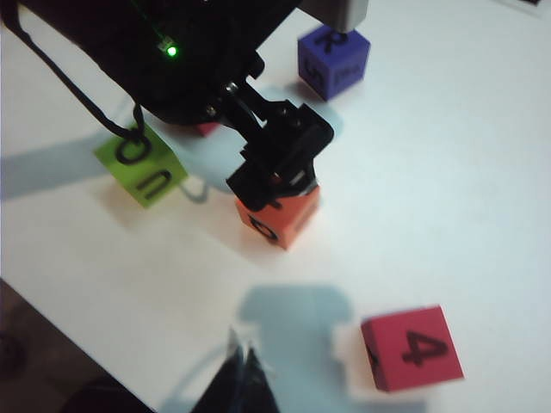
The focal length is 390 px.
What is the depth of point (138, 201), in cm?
35.7
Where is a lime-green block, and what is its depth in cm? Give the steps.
Pixel: (150, 176)
Edges: (119, 137), (168, 191)
Apparent span = sqrt((168 - 119)**2 + (191 - 137)**2) = 73 px
Physical span ~ 6.4 cm
Depth = focal length * physical span / apparent span = 390 * 6.4 / 73 = 34.2 cm
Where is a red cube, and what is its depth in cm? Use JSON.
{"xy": [411, 353], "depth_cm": 26.6}
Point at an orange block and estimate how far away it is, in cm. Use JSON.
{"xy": [280, 224], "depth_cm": 30.6}
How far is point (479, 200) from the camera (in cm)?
35.9
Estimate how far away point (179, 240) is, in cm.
35.9
